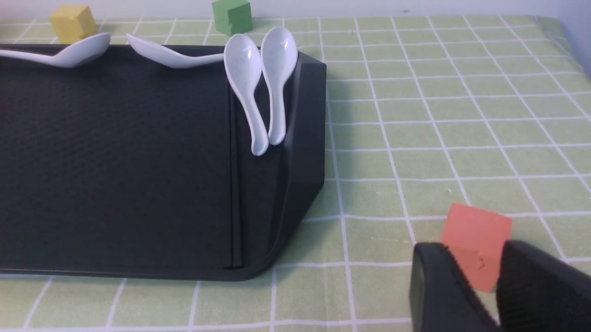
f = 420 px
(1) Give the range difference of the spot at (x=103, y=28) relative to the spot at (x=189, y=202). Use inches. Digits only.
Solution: 9.2
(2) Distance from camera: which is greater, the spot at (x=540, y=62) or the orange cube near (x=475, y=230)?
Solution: spot at (x=540, y=62)
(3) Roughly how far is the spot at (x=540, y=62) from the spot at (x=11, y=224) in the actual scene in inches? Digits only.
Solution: 20.7
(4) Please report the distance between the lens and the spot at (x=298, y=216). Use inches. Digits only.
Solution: 11.3
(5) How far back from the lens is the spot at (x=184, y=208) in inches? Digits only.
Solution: 12.2
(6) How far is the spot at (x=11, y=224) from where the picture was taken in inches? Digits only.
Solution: 11.9
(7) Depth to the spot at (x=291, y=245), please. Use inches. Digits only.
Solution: 11.3
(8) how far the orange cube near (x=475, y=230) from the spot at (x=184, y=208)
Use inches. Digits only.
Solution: 7.9
